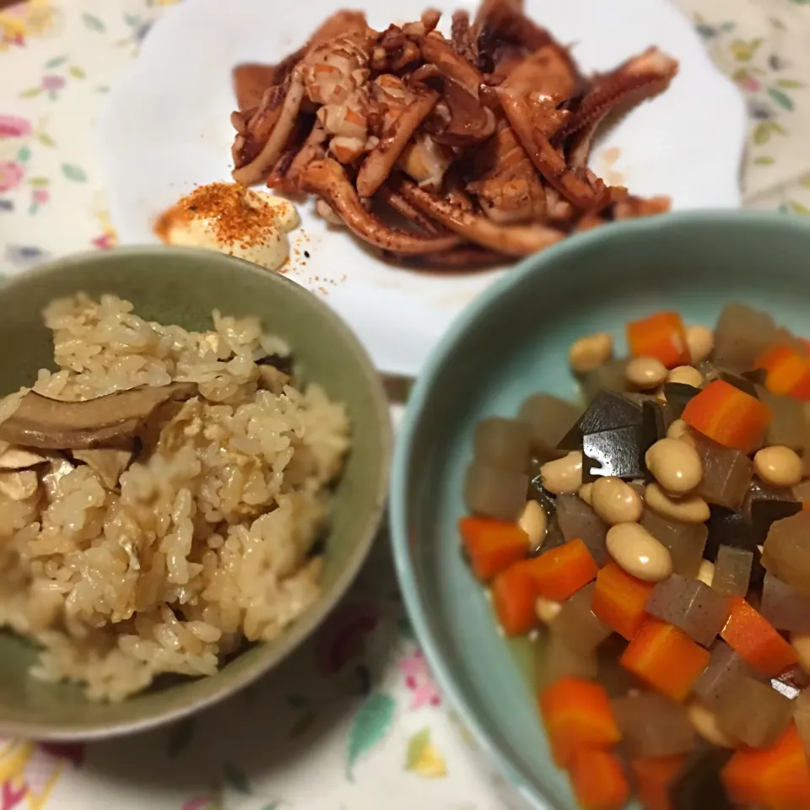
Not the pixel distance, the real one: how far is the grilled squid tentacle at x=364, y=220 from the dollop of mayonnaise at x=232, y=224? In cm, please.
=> 3.9
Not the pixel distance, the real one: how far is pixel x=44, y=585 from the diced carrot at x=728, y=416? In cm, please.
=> 16.9
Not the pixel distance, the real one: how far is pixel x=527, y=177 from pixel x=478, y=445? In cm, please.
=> 9.7
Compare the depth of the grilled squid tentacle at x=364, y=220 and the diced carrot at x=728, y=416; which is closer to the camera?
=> diced carrot
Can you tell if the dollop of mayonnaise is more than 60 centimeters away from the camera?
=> no
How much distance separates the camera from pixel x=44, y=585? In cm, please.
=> 28.2
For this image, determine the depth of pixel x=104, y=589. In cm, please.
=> 27.4
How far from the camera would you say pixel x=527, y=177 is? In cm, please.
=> 36.8
